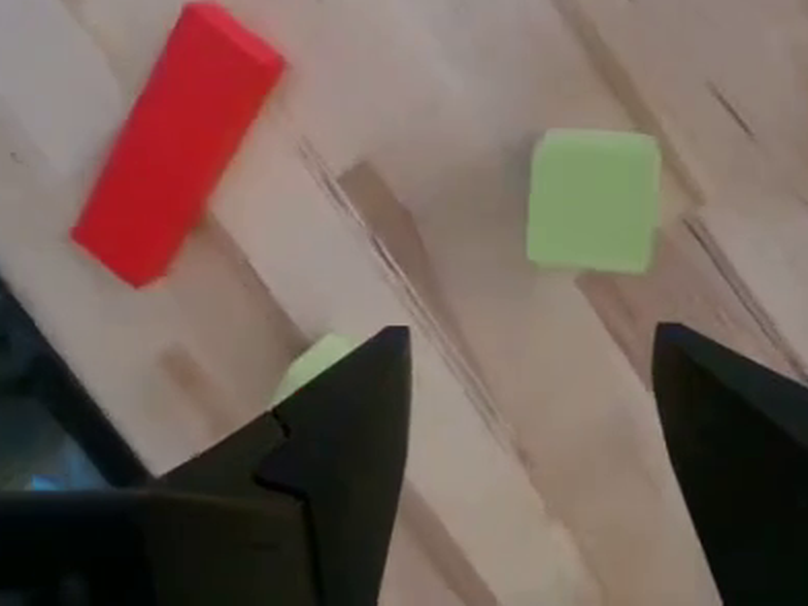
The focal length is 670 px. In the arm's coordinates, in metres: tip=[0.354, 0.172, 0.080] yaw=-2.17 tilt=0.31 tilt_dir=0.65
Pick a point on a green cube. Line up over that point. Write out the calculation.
Green cube: at (594, 200)
Spot straight below the gripper: (588, 254)
Offset right in the image ~ 0.001 m
Offset up in the image ~ 0.014 m
Image right, in the arm's axes = (cos(yaw), sin(yaw)) = (cos(-2.17), sin(-2.17)) = (-0.564, -0.826)
Image up, in the arm's axes = (-sin(yaw), cos(yaw)) = (0.826, -0.564)
Move = offset right * image right + offset up * image up = 0.001 * (-0.564, -0.826) + 0.014 * (0.826, -0.564) = (0.011, -0.009) m
New position = tip + move = (0.354, 0.172) + (0.011, -0.009) = (0.365, 0.163) m
Length of the move = sqrt(0.011**2 + (-0.009)**2) = 0.014 m
Lined up already (within 0.02 m)? 0.014 < 0.02, so yes
